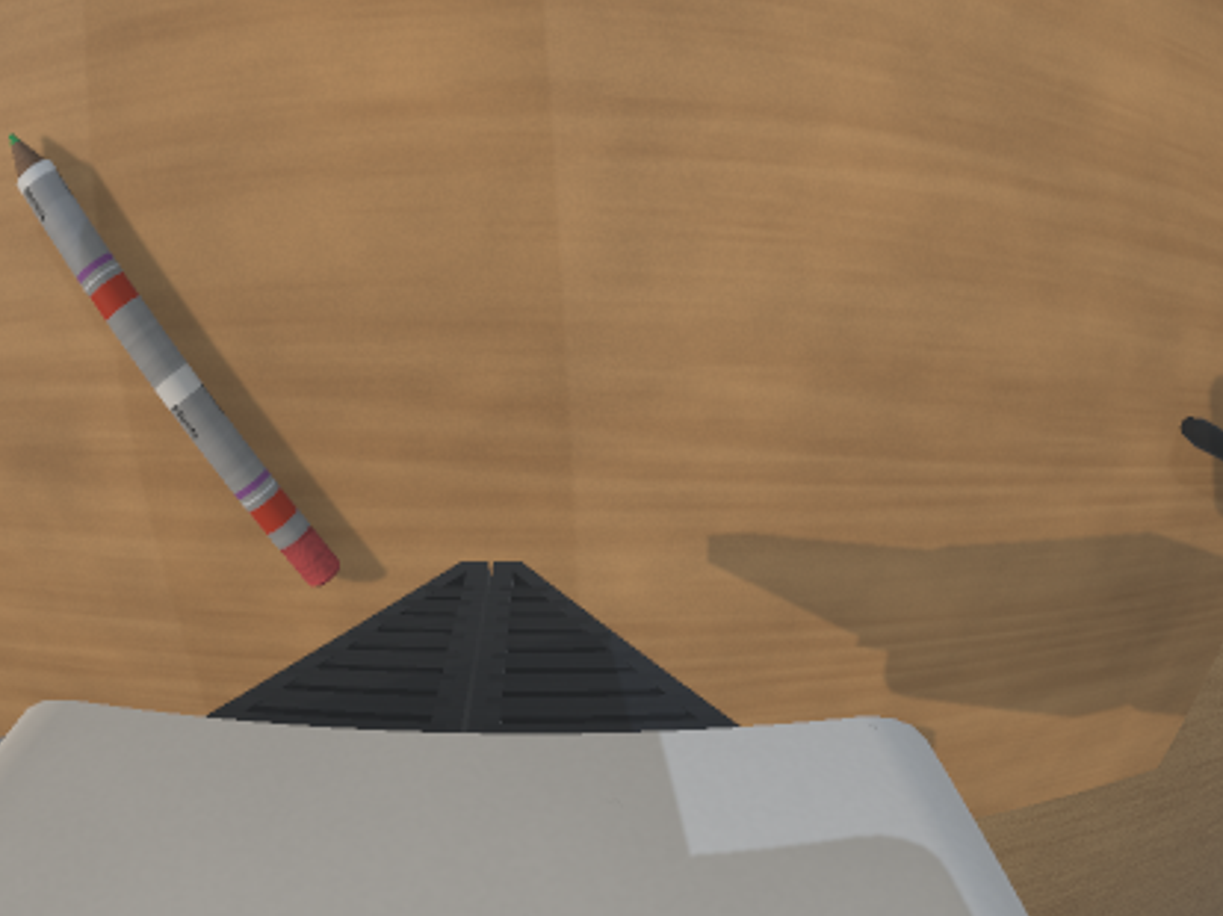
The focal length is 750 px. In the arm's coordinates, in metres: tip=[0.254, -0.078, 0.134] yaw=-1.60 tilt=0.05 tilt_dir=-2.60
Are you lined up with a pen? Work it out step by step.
Pen: at (169, 367)
Going straight down, the gripper lands at: (496, 488)
Gap right in the image ≈ -0.066 m
Gap up in the image ≈ 0.032 m
Image right, in the arm's axes = (cos(yaw), sin(yaw)) = (cos(-1.60), sin(-1.60)) = (-0.029, -1.000)
Image up, in the arm's axes = (-sin(yaw), cos(yaw)) = (1.000, -0.029)
Move = gap right * image right + gap up * image up = -0.066 * (-0.029, -1.000) + 0.032 * (1.000, -0.029) = (0.034, 0.065) m
Target = tip + move = (0.254, -0.078) + (0.034, 0.065) = (0.288, -0.013) m
Length of the move = sqrt(0.034^2 + 0.065^2) = 0.073 m
Lined up (within 0.02 m)? 0.073 >= 0.02, so no
